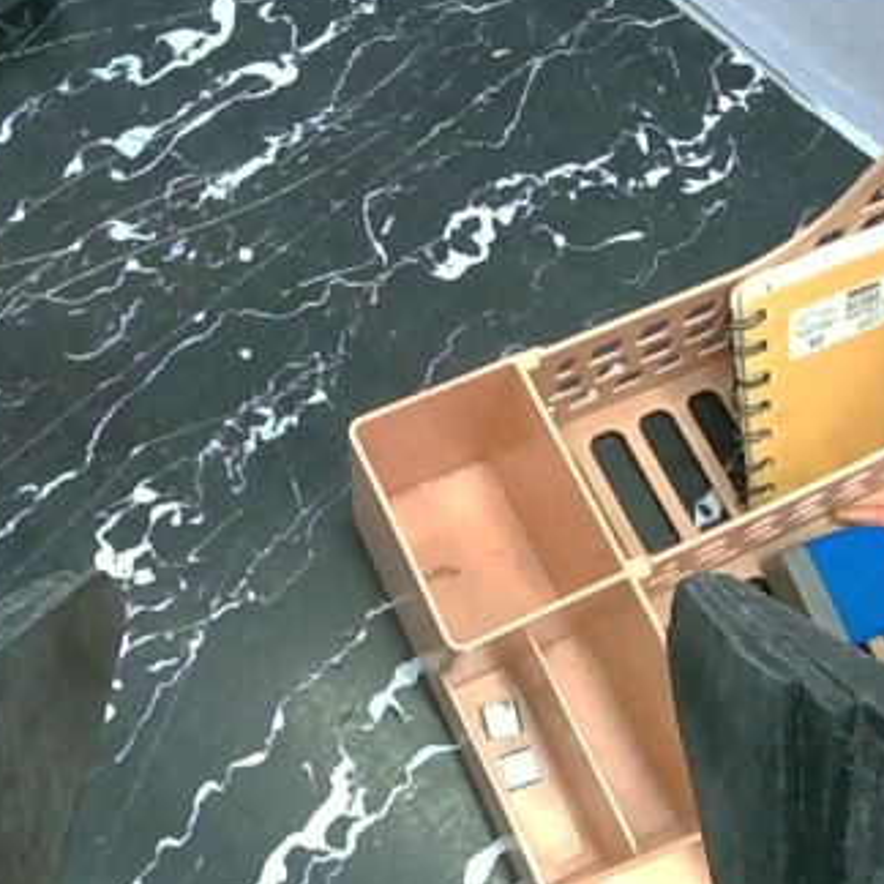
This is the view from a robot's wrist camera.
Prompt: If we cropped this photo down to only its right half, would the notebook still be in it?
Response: Yes.

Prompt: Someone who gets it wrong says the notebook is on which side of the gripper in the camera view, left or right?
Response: Left.

